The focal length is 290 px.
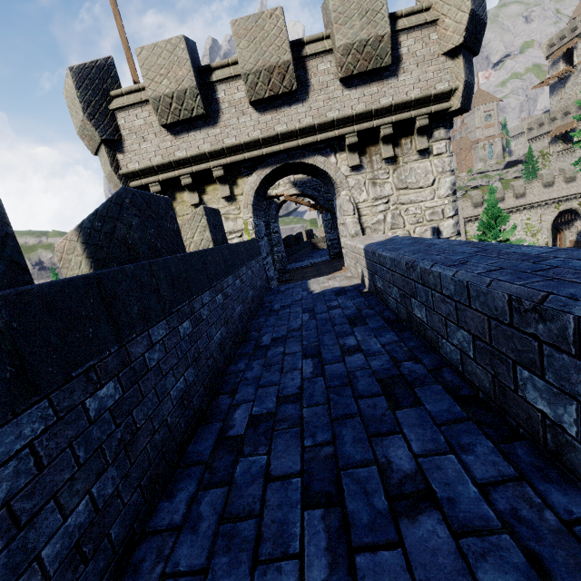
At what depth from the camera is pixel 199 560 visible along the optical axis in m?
1.64

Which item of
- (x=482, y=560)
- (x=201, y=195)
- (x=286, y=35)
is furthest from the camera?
(x=201, y=195)

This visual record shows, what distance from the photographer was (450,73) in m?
7.76

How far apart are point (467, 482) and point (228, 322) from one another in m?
3.60

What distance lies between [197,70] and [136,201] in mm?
6308

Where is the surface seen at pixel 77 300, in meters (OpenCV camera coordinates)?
(-1.32, 0.06, 1.81)

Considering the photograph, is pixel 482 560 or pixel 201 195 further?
pixel 201 195

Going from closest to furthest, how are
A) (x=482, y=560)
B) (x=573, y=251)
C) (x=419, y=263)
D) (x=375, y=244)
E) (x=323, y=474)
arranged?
(x=482, y=560), (x=323, y=474), (x=573, y=251), (x=419, y=263), (x=375, y=244)

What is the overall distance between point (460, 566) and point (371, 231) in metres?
8.59

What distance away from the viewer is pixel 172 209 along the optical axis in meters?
4.95

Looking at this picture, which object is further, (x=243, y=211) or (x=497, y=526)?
(x=243, y=211)

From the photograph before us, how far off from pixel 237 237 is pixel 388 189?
4.94 meters

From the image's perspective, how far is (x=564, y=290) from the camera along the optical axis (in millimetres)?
1585

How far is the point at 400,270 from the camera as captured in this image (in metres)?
3.91

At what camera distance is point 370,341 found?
12.9 feet

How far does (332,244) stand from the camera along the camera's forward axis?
16922mm

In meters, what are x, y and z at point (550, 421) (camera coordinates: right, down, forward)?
(1.51, 0.76, 1.69)

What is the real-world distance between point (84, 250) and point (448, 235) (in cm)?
937

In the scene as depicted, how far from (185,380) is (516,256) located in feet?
10.7

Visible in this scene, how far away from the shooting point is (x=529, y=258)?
7.79 ft

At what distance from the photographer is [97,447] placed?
1730 mm

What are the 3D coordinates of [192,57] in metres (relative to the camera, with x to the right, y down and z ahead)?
(-2.60, -6.20, 7.73)

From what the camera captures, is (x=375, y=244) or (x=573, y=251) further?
(x=375, y=244)
